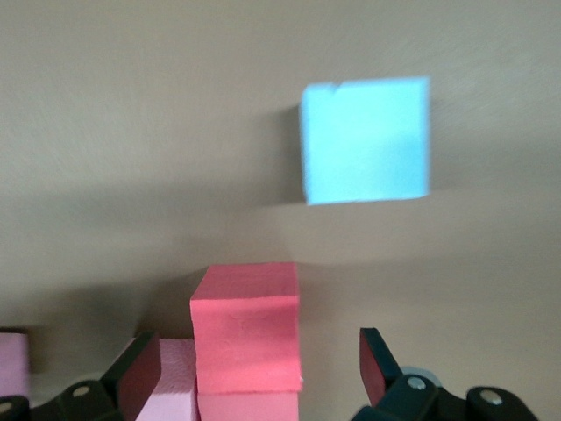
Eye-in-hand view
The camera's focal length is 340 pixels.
<question>If you listed the objects in the order a Hebrew reader scans a line, which comes last, the red block @ (x=244, y=304) or the light blue block @ (x=365, y=127)?
A) the light blue block B) the red block</question>
<answer>B) the red block</answer>
<question>If this photo were rotated 180 degrees, which side of the red block @ (x=244, y=304) would the light blue block @ (x=365, y=127) be on: right or left?
A) right B) left</question>
<answer>B) left</answer>
